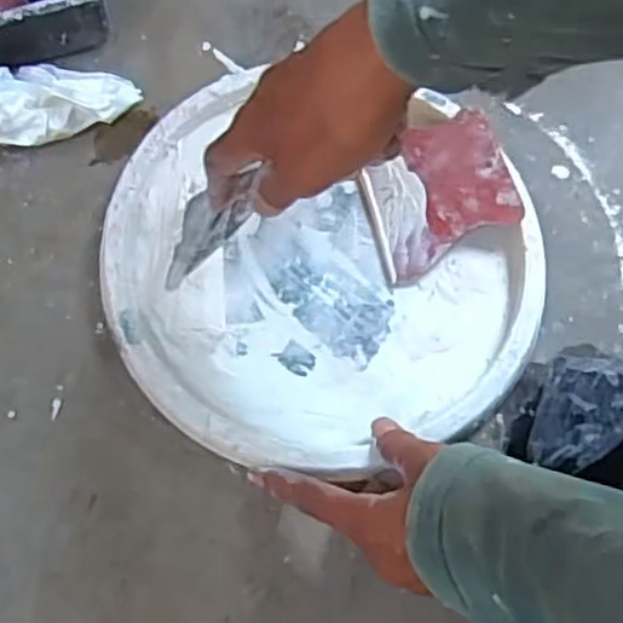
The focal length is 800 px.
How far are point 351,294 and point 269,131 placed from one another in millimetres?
197

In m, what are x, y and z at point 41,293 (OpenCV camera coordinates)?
(-0.184, -0.013, 0.539)

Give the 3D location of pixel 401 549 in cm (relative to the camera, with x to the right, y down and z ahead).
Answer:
(4.6, 12.5, 43.5)

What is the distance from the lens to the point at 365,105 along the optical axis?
34.0 centimetres

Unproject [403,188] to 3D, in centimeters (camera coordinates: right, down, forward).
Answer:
(6.5, -8.9, 57.1)

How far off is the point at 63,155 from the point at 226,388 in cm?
21.3

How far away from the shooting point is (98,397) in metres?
0.524

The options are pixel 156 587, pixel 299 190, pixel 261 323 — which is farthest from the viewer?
pixel 261 323

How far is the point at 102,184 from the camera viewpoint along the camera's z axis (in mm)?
570

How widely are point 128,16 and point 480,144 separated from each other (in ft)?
0.942

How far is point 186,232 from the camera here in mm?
518

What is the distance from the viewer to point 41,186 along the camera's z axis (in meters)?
0.564

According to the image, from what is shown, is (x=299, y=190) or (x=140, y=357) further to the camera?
(x=140, y=357)

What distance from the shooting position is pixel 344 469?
50.3 cm

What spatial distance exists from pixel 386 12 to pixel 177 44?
335 mm

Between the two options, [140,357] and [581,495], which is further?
[140,357]

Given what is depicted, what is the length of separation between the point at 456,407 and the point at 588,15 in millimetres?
283

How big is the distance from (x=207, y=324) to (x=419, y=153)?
196 millimetres

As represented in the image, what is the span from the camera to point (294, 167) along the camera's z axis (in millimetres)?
382

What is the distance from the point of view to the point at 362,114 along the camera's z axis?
343 mm

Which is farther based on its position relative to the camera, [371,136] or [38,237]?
[38,237]

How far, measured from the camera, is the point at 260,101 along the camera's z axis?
15.29 inches

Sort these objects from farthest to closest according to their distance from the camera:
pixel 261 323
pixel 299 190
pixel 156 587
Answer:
pixel 261 323, pixel 156 587, pixel 299 190
